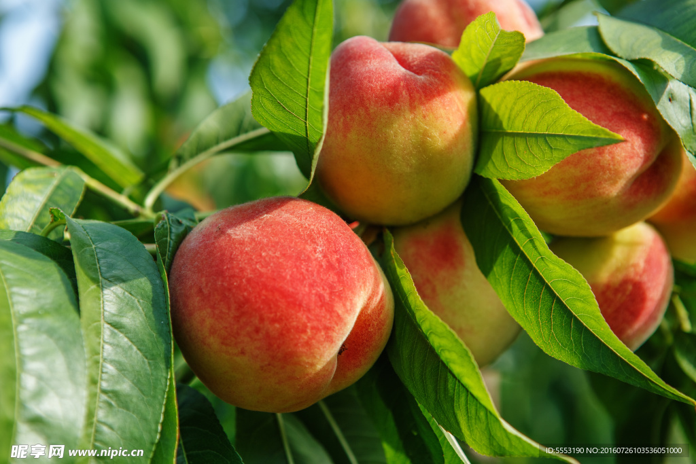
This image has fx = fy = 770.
Input: How wide do my fingers need to spread to hold the sunlit leaf at (x=531, y=131)?
Output: about 1.3 in
Input: How far does the peach at (x=278, y=303) lie from the point of view of this shot?
Output: about 9.5 in
Input: What's the 3D distance the peach at (x=278, y=303) to the sunlit leaf at (x=531, y=131)?
Output: about 4.1 in
Input: Can the hand, opened 4 in, get around the peach at (x=278, y=303)? True or false?
Output: true
Input: For this image, determine the depth of the sunlit leaf at (x=531, y=131).
Output: about 10.4 in
